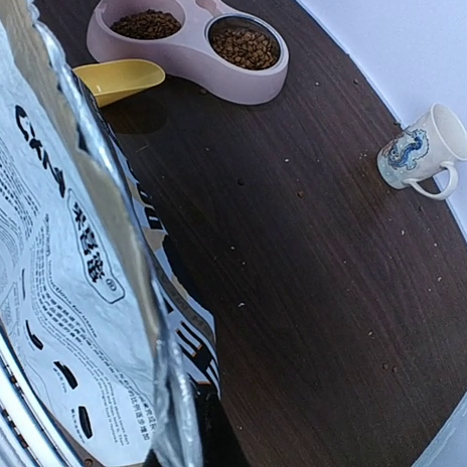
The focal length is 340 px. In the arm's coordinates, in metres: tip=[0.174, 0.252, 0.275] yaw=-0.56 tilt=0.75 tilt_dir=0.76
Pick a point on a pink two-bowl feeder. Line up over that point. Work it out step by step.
Pink two-bowl feeder: pixel (186, 54)
Spot straight below the gripper: (137, 350)
Gap right in the picture: about 0.048 m
Gap up in the picture: about 0.366 m
Picture right, in the arm's axes = (cos(yaw), sin(yaw)) = (cos(-0.56), sin(-0.56)) = (0.847, -0.531)
Picture up, in the arm's axes = (-sin(yaw), cos(yaw)) = (0.531, 0.847)
Move = gap right * picture right + gap up * picture up = 0.048 * (0.847, -0.531) + 0.366 * (0.531, 0.847) = (0.235, 0.285) m
Goal = tip + move = (0.174, 0.252) + (0.235, 0.285) = (0.409, 0.537) m
Distance to move = sqrt(0.235^2 + 0.285^2) = 0.369 m
Lined up before moving (within 0.02 m)? 0.369 >= 0.02, so no
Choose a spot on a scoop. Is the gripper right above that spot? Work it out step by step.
Scoop: pixel (112, 82)
Spot straight below the gripper: (137, 350)
Gap right in the picture: about -0.046 m
Gap up in the picture: about 0.306 m
Picture right, in the arm's axes = (cos(yaw), sin(yaw)) = (cos(-0.56), sin(-0.56)) = (0.847, -0.531)
Picture up, in the arm's axes = (-sin(yaw), cos(yaw)) = (0.531, 0.847)
Move = gap right * picture right + gap up * picture up = -0.046 * (0.847, -0.531) + 0.306 * (0.531, 0.847) = (0.124, 0.284) m
Goal = tip + move = (0.174, 0.252) + (0.124, 0.284) = (0.298, 0.536) m
Distance to move = sqrt(0.124^2 + 0.284^2) = 0.310 m
Lined up (within 0.02 m)? 0.310 >= 0.02, so no
